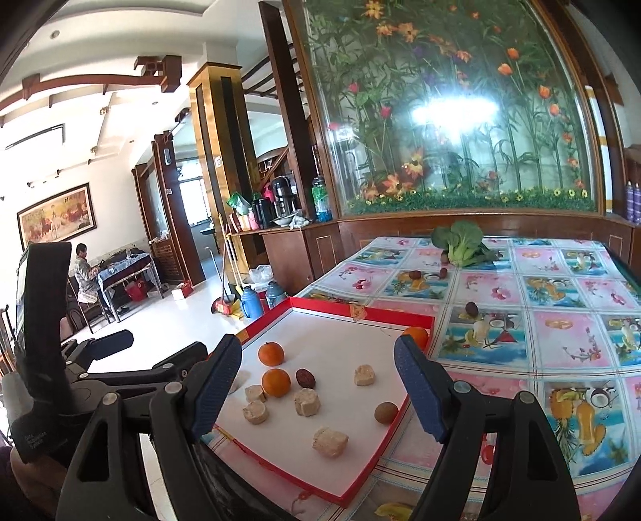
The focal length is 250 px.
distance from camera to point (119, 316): 2.69 meters
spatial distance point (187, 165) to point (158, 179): 1.62 meters
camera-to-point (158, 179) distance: 3.04 meters
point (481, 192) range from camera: 1.13 meters
